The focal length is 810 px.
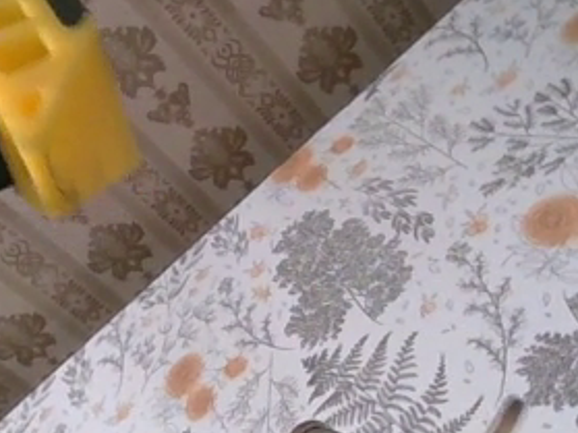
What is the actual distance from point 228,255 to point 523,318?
0.30 metres

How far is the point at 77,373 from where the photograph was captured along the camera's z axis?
750 mm

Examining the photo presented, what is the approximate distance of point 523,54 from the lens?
2.141 ft

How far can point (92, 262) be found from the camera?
0.81 metres

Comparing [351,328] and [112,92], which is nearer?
[112,92]

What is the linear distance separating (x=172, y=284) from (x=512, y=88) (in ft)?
1.10

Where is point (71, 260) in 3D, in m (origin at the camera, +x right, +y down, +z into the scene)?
(-0.221, 0.044, 0.805)

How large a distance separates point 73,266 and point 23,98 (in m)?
0.69

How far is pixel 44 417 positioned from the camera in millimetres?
738

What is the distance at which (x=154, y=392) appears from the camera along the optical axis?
0.66 m

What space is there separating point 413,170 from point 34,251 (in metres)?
0.38

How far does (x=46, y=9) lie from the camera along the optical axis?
0.16 m

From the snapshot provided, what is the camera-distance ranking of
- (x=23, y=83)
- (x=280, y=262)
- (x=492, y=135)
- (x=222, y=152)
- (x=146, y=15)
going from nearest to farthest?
(x=23, y=83), (x=492, y=135), (x=280, y=262), (x=146, y=15), (x=222, y=152)

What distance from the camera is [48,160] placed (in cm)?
13.7

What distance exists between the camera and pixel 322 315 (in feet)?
1.96

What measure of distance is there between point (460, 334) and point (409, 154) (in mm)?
190

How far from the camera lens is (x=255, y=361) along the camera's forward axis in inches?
24.04

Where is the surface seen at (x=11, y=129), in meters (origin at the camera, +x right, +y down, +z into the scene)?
(-0.049, -0.015, 0.138)

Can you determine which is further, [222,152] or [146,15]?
[222,152]

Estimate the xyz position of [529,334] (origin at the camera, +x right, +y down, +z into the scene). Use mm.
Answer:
(138, 69, 485)

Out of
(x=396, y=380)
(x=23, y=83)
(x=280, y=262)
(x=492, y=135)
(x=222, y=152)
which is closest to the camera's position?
(x=23, y=83)

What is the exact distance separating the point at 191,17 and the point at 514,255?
14.71 inches

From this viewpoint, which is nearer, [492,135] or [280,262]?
[492,135]
